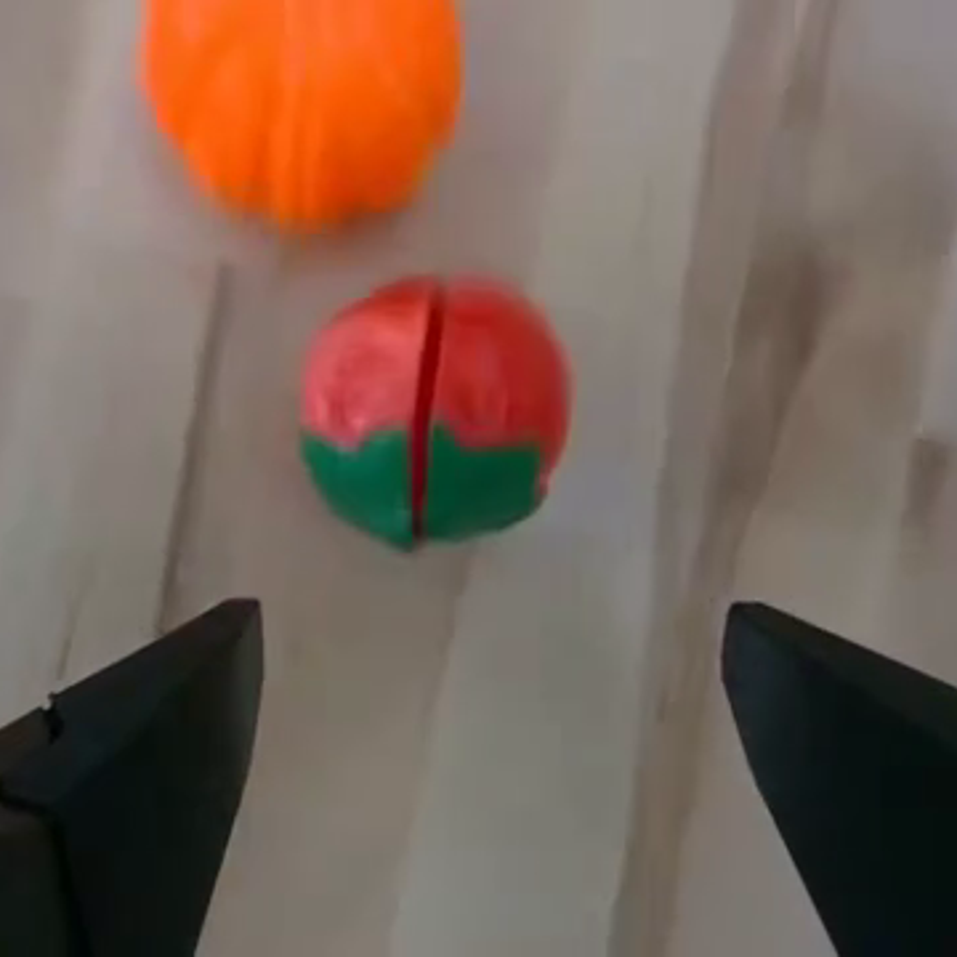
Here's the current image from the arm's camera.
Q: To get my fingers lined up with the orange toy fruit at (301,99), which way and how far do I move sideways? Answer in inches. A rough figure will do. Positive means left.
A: 1
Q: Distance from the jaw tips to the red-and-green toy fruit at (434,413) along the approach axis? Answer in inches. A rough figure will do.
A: 1
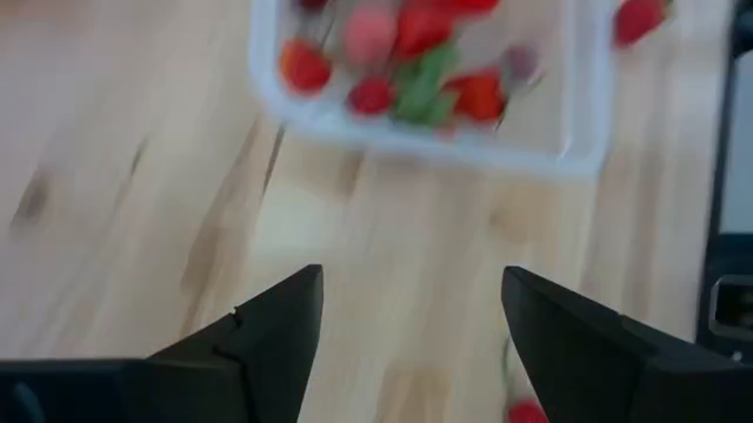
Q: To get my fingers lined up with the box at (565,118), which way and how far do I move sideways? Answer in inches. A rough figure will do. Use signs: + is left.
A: -5
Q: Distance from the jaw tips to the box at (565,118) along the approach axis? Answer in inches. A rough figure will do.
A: 7
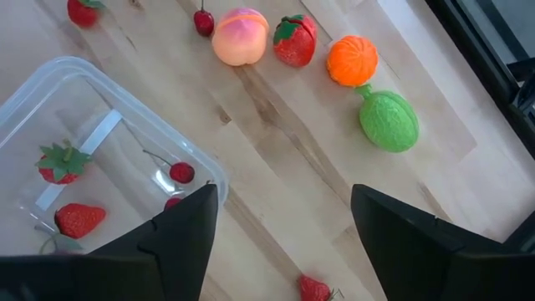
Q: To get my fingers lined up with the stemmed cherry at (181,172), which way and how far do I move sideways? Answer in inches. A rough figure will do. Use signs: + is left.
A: 4
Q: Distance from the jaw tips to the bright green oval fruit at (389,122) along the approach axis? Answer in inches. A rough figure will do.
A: 7
